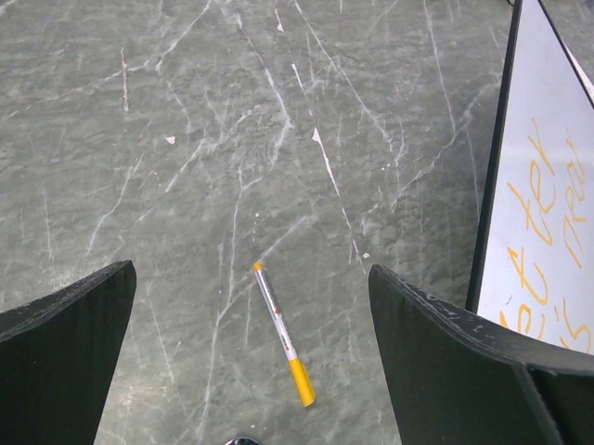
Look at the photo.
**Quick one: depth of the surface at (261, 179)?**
18.1 inches

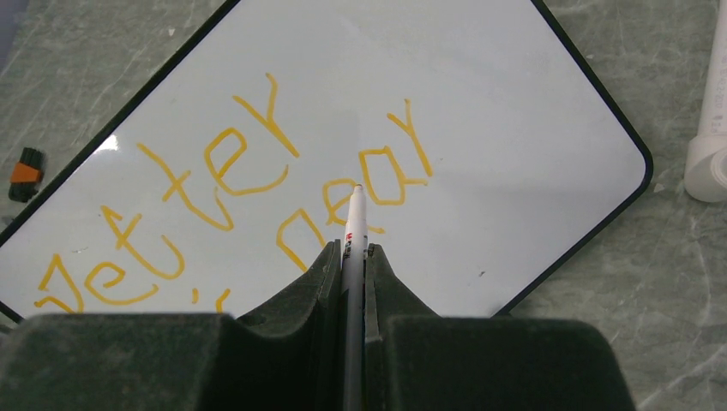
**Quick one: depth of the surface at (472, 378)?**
1.2 inches

